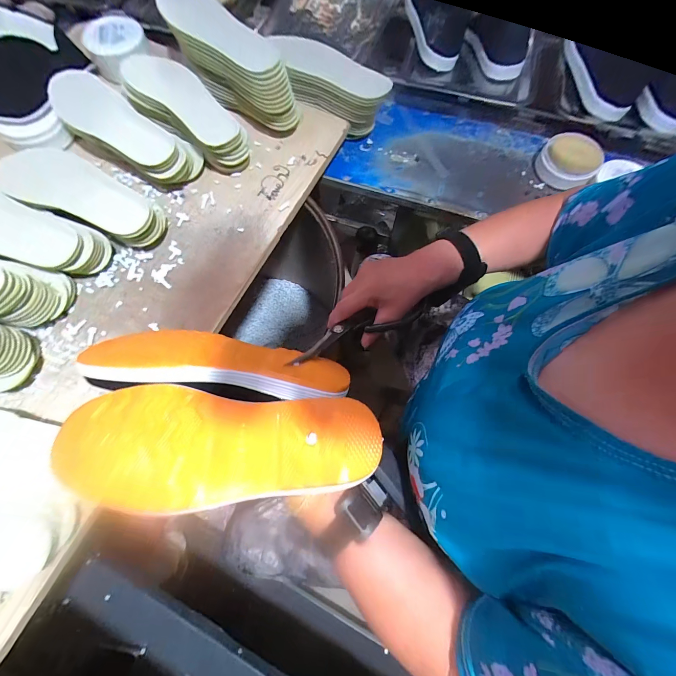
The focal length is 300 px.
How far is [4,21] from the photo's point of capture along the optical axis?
0.52m

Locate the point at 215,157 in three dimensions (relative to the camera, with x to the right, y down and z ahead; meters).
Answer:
(-0.199, -0.293, 0.483)

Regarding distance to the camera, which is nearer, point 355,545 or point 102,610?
point 355,545

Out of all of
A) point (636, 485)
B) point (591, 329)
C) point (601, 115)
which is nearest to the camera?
point (636, 485)

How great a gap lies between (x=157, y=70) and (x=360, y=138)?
14.62 inches

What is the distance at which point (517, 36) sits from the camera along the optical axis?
57.6 cm

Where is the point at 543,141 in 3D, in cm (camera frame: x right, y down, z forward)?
(40.7, -38.8, 59.0)

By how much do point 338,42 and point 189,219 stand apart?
717 millimetres

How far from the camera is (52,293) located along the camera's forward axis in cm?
40.8

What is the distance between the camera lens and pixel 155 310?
1.423ft

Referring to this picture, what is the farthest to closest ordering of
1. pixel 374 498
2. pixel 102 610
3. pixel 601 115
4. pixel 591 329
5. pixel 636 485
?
pixel 601 115 > pixel 102 610 > pixel 374 498 > pixel 591 329 > pixel 636 485

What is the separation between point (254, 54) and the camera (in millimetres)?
507

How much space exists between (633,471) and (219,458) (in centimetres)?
24.4

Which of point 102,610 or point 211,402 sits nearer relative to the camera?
point 211,402

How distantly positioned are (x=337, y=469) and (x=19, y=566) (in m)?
0.39

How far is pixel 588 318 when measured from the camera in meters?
0.21

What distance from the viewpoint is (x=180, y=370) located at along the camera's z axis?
26.3cm

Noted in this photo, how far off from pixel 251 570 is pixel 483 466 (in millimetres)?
422

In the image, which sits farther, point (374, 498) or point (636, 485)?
point (374, 498)

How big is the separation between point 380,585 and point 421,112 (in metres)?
0.82

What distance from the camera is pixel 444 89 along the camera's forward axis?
613 millimetres

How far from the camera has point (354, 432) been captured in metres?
0.25

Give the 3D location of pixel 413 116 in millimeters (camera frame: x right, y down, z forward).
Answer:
(167, -485, 655)
